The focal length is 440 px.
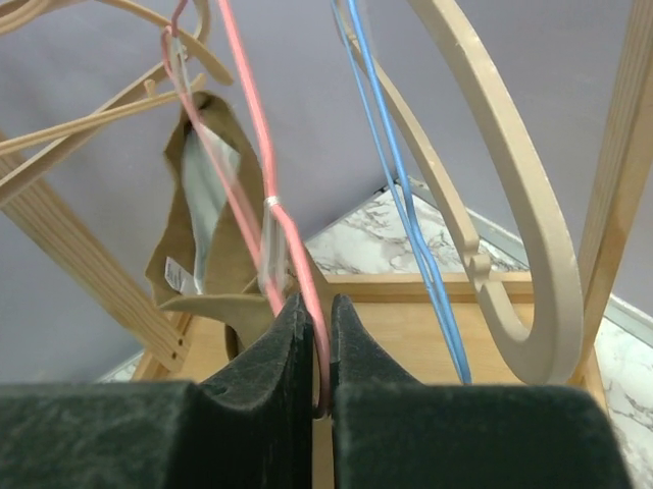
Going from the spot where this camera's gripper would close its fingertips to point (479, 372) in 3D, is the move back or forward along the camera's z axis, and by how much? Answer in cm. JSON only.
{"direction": "forward", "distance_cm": 37.9}

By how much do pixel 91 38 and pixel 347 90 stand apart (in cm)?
36.4

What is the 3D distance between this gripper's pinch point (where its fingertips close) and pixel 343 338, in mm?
49

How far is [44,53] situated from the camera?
47.5 cm

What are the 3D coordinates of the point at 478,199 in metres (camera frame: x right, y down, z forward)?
(0.240, -0.072, 0.693)

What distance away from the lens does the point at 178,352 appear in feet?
2.109

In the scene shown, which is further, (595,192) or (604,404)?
(604,404)

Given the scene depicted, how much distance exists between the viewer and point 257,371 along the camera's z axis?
0.272ft

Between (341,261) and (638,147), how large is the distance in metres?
0.501

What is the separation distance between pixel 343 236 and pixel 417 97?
0.254 meters

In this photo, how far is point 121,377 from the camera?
0.675 m

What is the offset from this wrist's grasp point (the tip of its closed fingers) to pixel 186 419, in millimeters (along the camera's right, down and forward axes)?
(-10, -7, -116)

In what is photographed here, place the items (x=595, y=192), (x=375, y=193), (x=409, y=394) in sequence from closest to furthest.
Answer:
(x=409, y=394) → (x=595, y=192) → (x=375, y=193)

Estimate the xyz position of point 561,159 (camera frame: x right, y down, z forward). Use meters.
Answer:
(0.274, -0.099, 0.504)

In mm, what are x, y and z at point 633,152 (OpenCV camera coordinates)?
(180, -54, 252)

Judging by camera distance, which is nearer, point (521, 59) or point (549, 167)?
point (521, 59)

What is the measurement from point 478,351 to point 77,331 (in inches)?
22.40

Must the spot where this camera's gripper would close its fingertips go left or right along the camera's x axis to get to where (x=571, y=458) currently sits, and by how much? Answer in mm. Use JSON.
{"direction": "right", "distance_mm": 17}

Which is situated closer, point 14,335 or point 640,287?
point 640,287

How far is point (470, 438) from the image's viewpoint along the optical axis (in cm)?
3.1

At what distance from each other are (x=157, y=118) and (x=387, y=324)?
1.329 ft

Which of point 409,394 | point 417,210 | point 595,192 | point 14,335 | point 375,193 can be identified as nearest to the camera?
point 409,394

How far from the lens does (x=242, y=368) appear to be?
0.085 metres

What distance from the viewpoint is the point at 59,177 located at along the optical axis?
0.544m

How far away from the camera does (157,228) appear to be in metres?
0.650

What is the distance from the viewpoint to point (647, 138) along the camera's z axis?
0.244 meters

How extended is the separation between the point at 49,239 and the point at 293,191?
0.377m
